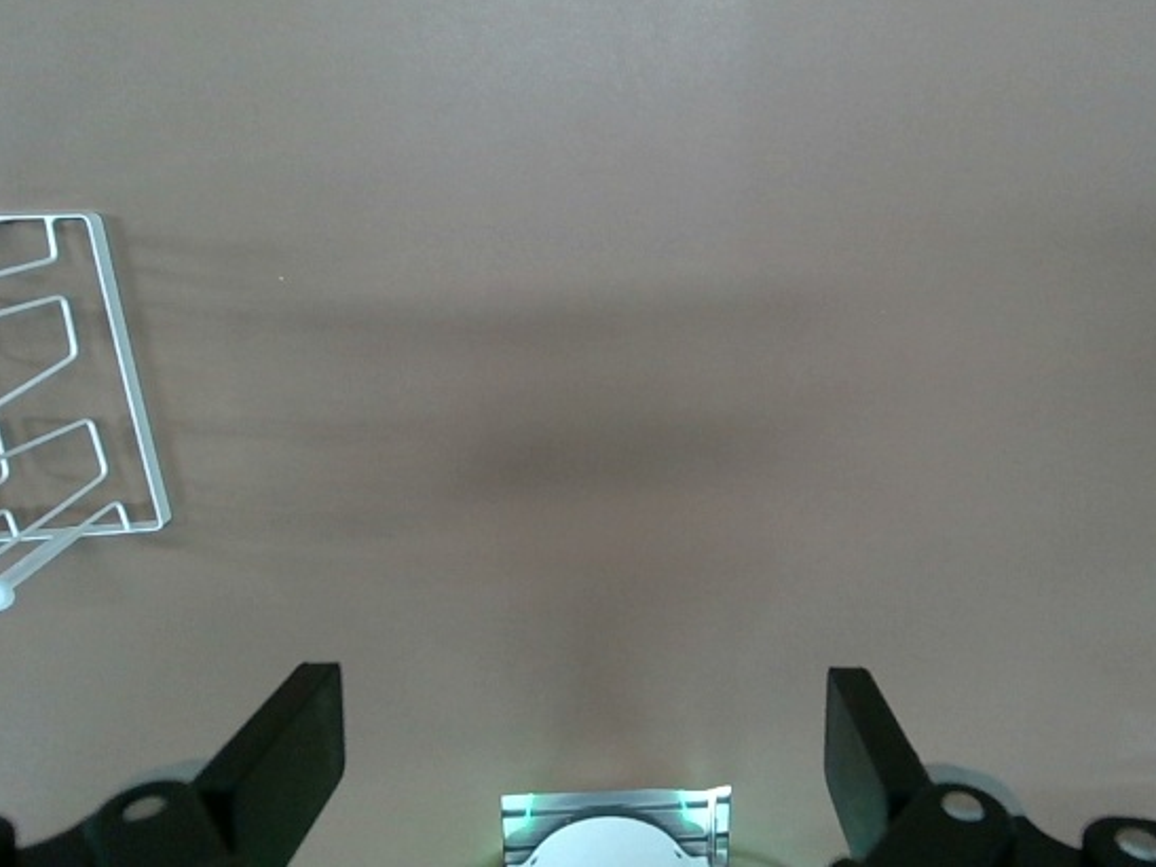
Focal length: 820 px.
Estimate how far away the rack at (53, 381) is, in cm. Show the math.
Actual size ≈ 23.6 cm
Opposite edges: (64, 212), (64, 548)
Apparent size = 548 - 212 = 336 px
Distance from the camera = focal length × actual size / apparent size = 820 × 23.6 / 336 = 57.6 cm
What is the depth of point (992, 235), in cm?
57.4
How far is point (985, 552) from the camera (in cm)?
64.9
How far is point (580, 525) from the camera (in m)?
0.622
